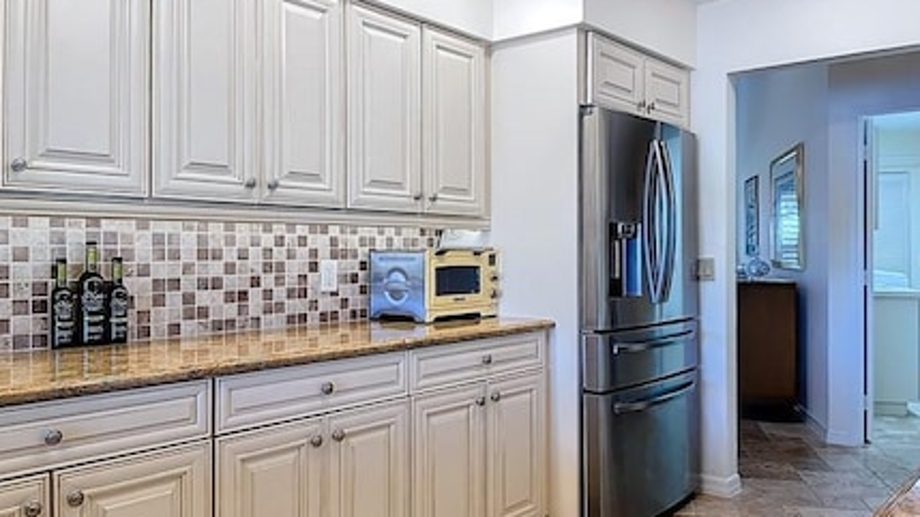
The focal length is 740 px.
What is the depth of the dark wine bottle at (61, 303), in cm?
210.2
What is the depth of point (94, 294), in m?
2.150
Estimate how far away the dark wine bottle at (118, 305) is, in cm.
221.1
